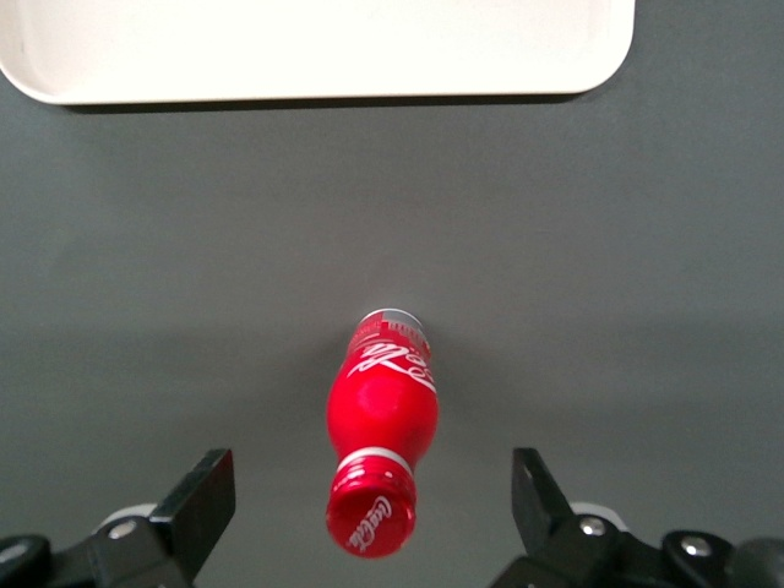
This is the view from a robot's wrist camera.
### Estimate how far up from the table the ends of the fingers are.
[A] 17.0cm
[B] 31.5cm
A

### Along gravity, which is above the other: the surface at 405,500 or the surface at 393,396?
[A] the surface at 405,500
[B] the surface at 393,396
A

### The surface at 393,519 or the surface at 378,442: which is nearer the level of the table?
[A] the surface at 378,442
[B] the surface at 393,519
A

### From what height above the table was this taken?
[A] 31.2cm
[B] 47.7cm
A

